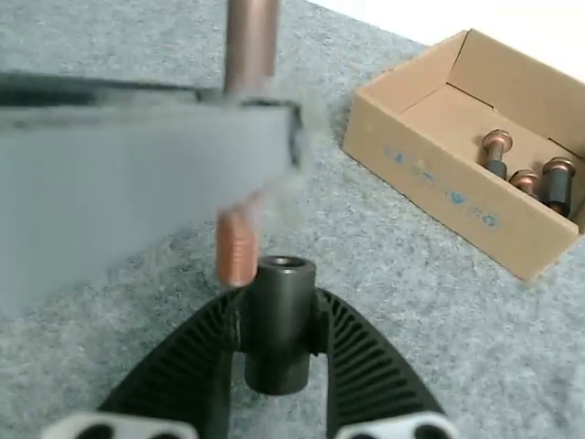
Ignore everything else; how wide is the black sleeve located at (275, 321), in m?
about 0.023 m
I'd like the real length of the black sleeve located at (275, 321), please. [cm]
about 3.8 cm
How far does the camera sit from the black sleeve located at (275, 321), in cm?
about 11.3 cm
